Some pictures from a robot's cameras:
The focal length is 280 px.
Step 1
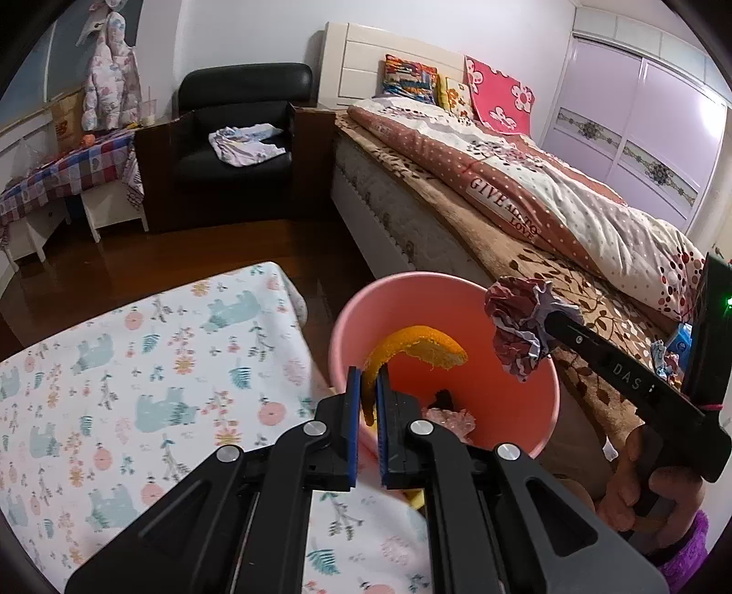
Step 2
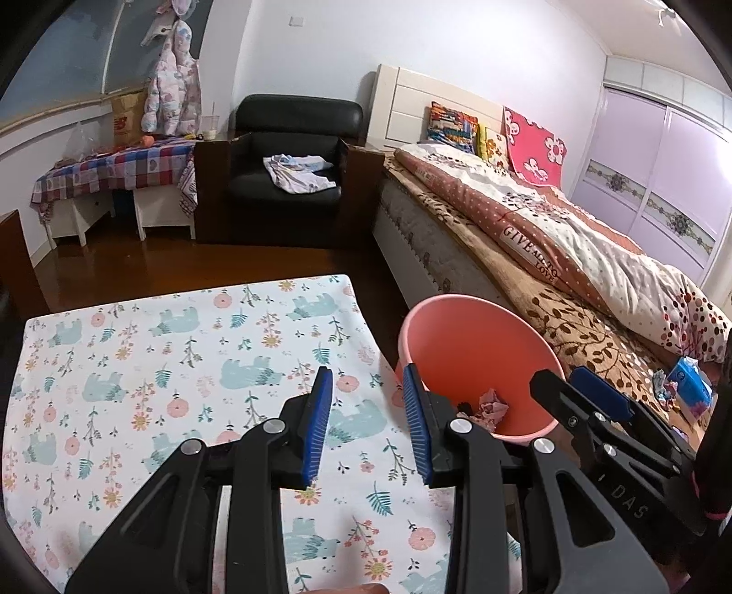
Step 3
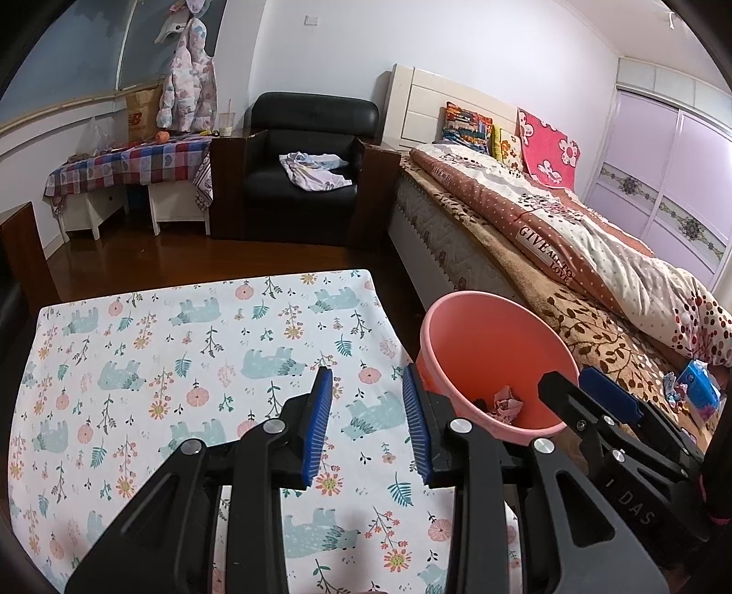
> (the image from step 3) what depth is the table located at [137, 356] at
8.9 inches
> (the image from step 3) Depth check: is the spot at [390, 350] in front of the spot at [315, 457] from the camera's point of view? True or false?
False
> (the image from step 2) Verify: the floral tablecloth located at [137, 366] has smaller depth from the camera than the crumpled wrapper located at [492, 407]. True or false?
True
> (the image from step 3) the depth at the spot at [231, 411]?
8.5 inches
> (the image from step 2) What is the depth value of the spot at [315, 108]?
55.8 inches
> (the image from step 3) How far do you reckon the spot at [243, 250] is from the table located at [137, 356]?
45.8 inches
